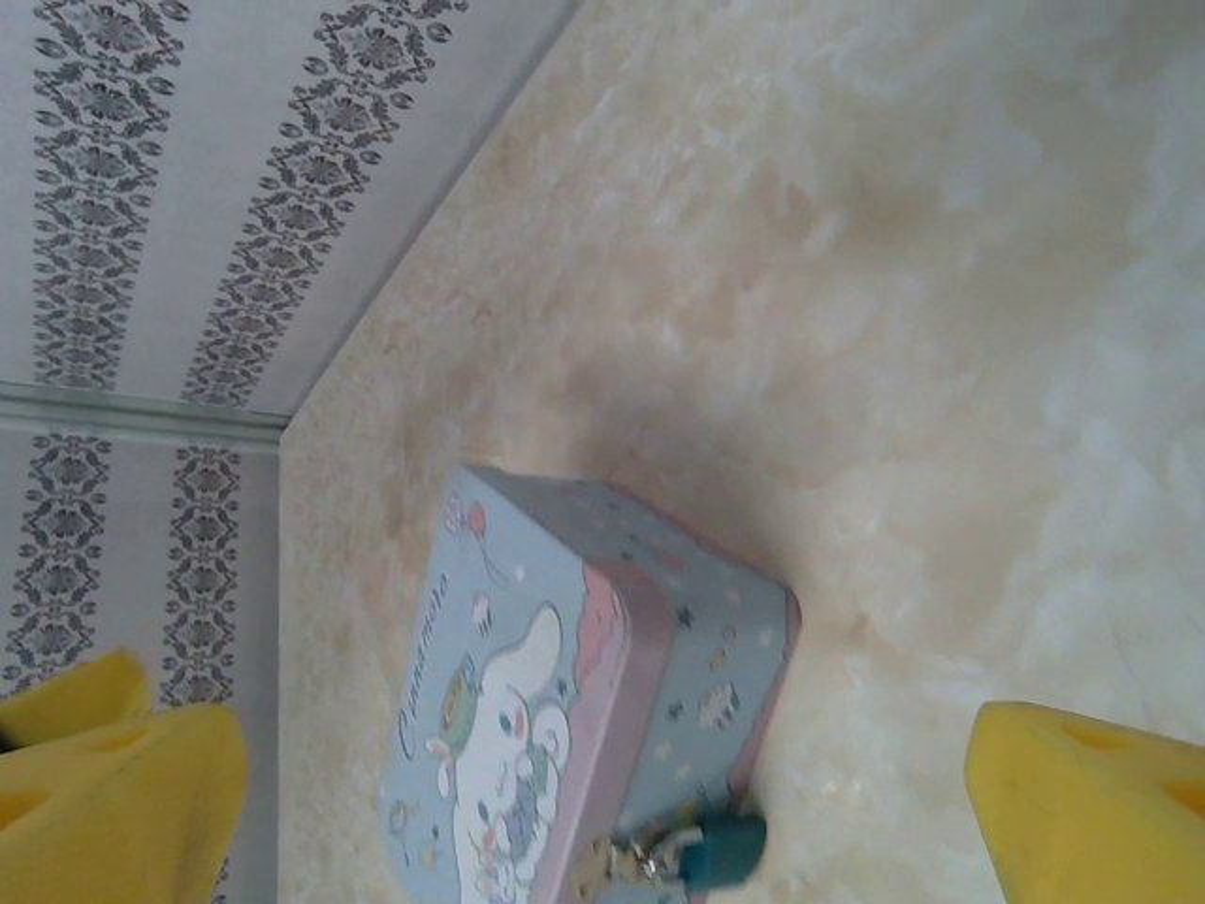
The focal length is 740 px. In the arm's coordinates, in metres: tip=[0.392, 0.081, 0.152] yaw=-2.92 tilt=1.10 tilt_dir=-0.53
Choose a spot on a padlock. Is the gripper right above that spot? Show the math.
Padlock: at (725, 848)
Going straight down, the gripper lands at: (1095, 677)
Offset right in the image ≈ -0.109 m
Offset up in the image ≈ -0.060 m
Image right, in the arm's axes = (cos(yaw), sin(yaw)) = (cos(-2.92), sin(-2.92)) = (-0.976, -0.220)
Image up, in the arm's axes = (-sin(yaw), cos(yaw)) = (0.220, -0.976)
Move = offset right × image right + offset up × image up = -0.109 × (-0.976, -0.220) + (-0.060) × (0.220, -0.976) = (0.093, 0.083) m
New position = tip + move = (0.392, 0.081) + (0.093, 0.083) = (0.485, 0.164) m
Length of the move = √(0.093² + 0.083²) = 0.125 m
Lined up (within 0.02 m)? 0.125 ≥ 0.02, so no
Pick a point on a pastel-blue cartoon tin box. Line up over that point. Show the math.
Pastel-blue cartoon tin box: at (565, 678)
Going straight down, the gripper lands at: (1095, 677)
Offset right in the image ≈ -0.112 m
Offset up in the image ≈ -0.004 m
Image right, in the arm's axes = (cos(yaw), sin(yaw)) = (cos(-2.92), sin(-2.92)) = (-0.976, -0.220)
Image up, in the arm's axes = (-sin(yaw), cos(yaw)) = (0.220, -0.976)
Move = offset right × image right + offset up × image up = -0.112 × (-0.976, -0.220) + (-0.004) × (0.220, -0.976) = (0.108, 0.029) m
New position = tip + move = (0.392, 0.081) + (0.108, 0.029) = (0.500, 0.110) m
Length of the move = √(0.108² + 0.029²) = 0.112 m
Already lined up (within 0.02 m)? 0.112 ≥ 0.02, so no
